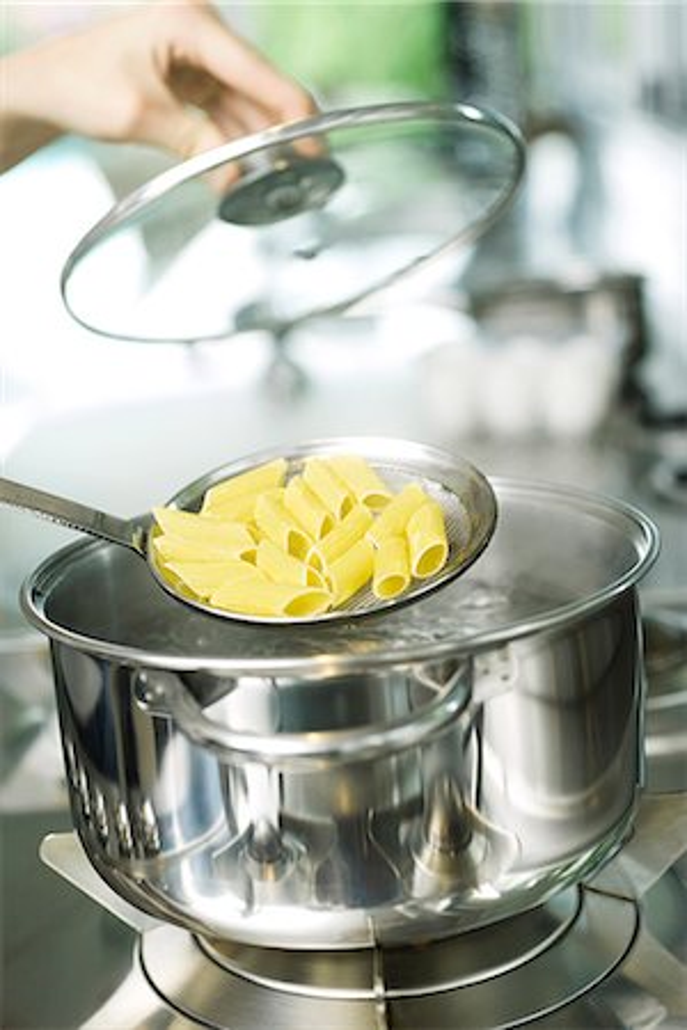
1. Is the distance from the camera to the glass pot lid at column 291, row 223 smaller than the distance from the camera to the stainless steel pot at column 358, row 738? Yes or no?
no
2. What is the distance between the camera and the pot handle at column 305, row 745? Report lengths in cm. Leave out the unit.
74.8
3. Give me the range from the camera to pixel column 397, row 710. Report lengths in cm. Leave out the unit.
75.0
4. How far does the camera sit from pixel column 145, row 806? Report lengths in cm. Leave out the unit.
78.8
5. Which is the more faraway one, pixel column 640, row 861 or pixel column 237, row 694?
pixel column 640, row 861
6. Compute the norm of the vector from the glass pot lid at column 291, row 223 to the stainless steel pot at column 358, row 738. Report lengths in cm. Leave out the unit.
34.1
